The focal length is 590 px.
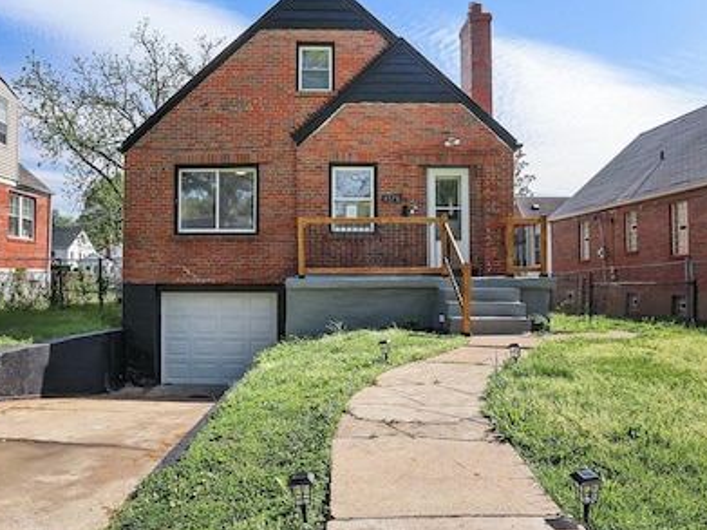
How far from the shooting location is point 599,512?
2926 millimetres

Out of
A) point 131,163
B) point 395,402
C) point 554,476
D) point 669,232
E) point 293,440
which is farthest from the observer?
point 669,232

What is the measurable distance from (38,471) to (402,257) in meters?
8.02

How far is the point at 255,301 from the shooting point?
1176cm

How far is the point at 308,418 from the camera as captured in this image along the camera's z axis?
4.49 m

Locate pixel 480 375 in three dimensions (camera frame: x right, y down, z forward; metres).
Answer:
(1.25, 1.10, 5.92)

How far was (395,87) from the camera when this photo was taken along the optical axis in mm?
11705

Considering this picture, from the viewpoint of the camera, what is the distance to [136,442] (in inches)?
215

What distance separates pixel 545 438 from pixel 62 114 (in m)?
24.8

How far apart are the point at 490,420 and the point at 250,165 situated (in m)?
8.52

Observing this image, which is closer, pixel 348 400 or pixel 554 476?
pixel 554 476

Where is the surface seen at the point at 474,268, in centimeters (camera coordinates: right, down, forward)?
(234, 7, 1154)

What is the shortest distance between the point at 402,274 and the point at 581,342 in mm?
3638

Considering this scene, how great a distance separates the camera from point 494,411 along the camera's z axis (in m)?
4.55

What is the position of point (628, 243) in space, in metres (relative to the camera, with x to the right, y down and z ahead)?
(8.85, -0.70, 19.43)

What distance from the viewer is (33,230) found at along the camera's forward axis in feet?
67.4

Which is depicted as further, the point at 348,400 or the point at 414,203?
the point at 414,203

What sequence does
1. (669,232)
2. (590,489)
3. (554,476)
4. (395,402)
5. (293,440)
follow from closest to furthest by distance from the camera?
(590,489) → (554,476) → (293,440) → (395,402) → (669,232)

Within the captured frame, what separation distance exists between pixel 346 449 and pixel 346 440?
188 mm

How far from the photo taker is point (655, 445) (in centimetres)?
385

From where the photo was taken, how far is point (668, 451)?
376 centimetres

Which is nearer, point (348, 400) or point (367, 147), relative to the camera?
point (348, 400)

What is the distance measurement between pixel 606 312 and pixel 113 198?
2152cm
